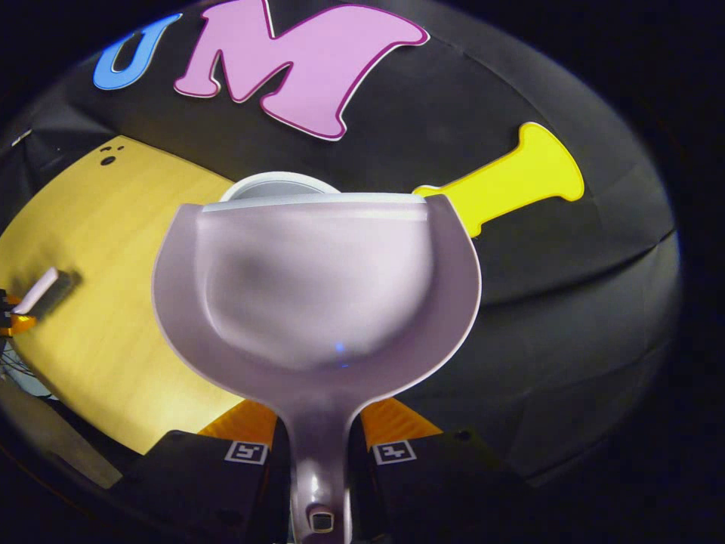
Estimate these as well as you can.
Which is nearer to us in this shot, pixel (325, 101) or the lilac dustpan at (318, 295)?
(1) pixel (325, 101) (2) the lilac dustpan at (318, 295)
2
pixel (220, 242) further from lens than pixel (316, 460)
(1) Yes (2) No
1
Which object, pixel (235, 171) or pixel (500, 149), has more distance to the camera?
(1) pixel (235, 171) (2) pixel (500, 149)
1
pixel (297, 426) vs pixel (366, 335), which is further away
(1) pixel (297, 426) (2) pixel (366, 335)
2
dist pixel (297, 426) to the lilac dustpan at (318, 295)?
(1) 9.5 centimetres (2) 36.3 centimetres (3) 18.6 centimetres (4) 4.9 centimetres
1
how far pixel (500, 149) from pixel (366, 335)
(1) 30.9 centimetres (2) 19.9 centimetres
1
